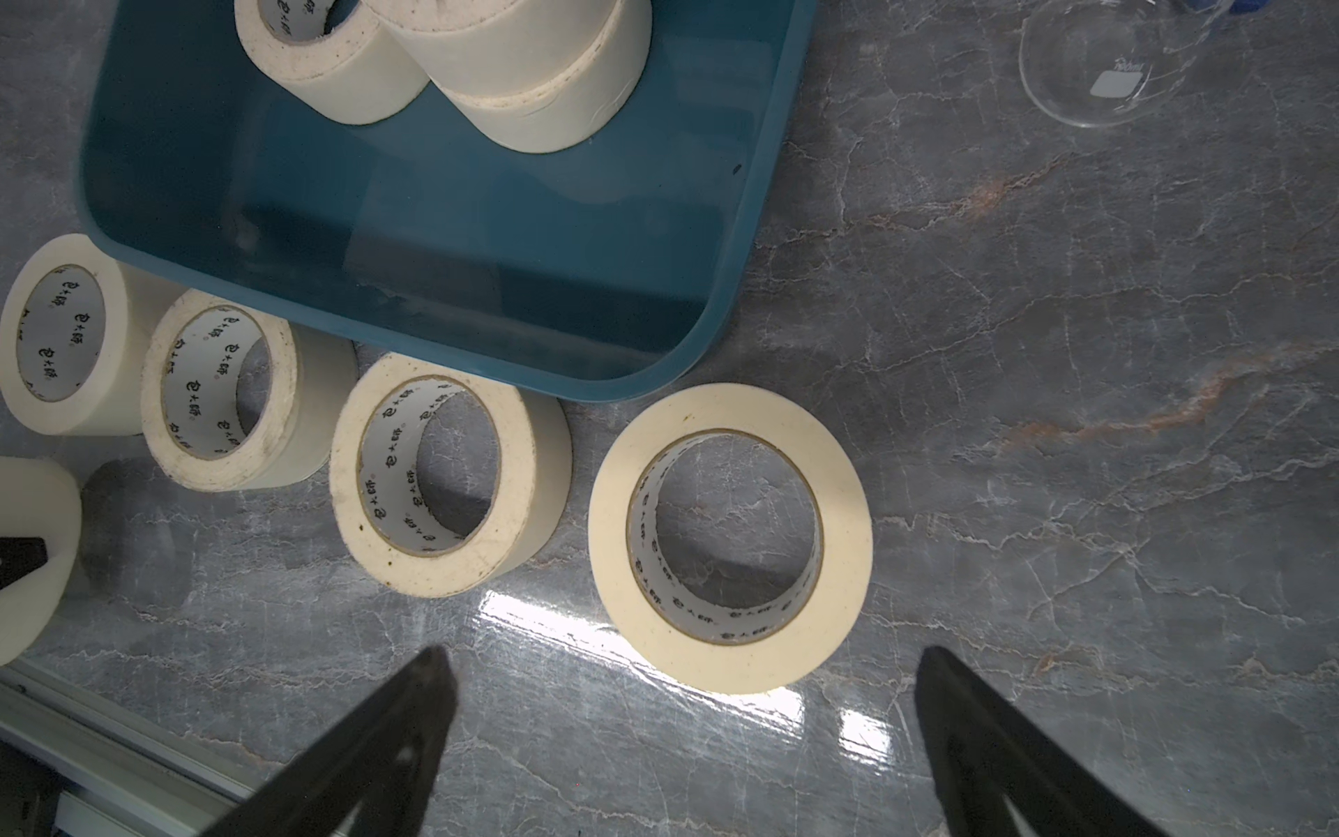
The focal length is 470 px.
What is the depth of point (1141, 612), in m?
0.184
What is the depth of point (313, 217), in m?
0.292
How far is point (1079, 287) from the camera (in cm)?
19.6
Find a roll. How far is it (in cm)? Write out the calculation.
Location: (415, 556)
Endpoints: (332, 454), (559, 517)
Size in pixels = √((559 − 332)² + (517 − 454)²) = 236 px
Physical size ≈ 11.9 cm
Distance from the camera = focal length × physical size ÷ size in pixels = 470 × 11.9 ÷ 236 = 23.7 cm
